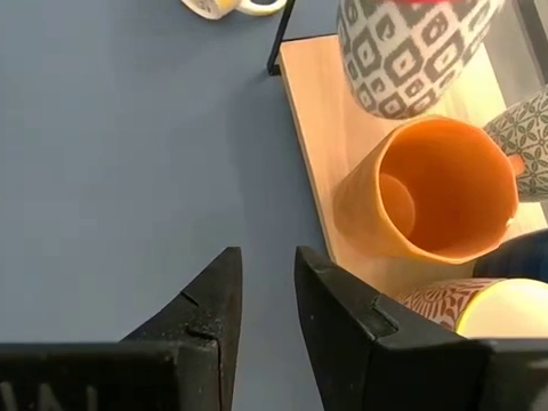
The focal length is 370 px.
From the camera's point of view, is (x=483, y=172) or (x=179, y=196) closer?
(x=483, y=172)

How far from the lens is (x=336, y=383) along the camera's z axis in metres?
0.076

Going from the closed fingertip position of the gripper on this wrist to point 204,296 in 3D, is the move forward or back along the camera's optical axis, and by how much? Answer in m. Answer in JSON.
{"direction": "back", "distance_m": 0.036}

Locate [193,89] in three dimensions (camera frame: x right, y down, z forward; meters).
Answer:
(-0.078, -0.111, 0.351)

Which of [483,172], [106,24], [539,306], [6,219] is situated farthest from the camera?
[106,24]

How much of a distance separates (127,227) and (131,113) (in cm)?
10.7

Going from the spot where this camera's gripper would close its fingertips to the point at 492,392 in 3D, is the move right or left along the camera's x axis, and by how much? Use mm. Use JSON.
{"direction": "right", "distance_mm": 21}

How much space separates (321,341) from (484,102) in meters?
0.346

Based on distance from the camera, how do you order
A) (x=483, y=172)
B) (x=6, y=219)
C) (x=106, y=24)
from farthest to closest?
(x=106, y=24)
(x=6, y=219)
(x=483, y=172)

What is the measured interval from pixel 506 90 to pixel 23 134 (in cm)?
49.7

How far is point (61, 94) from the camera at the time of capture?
32.5 cm

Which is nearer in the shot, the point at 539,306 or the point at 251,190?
the point at 539,306

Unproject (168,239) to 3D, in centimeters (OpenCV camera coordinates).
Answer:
(-9.4, 3.0, 32.3)

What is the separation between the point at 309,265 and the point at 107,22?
36.1cm

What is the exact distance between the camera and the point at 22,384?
3.3 cm

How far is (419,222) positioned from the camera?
309 millimetres

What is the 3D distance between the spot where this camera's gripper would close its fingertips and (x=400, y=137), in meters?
0.161

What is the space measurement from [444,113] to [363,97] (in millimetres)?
153

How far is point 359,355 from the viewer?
6.4cm

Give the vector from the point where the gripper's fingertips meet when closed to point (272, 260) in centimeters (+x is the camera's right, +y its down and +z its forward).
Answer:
(-0.3, 3.1, 22.8)

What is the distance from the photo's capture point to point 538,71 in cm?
45.3

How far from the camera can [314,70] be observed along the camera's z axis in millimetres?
326

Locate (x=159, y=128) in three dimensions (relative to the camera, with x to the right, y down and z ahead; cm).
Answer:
(-10.7, -7.2, 33.8)

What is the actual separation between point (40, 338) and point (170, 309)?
0.967 feet

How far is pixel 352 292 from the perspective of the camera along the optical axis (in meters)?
0.077

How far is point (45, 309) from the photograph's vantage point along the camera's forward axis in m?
0.293

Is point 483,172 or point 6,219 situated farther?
point 6,219
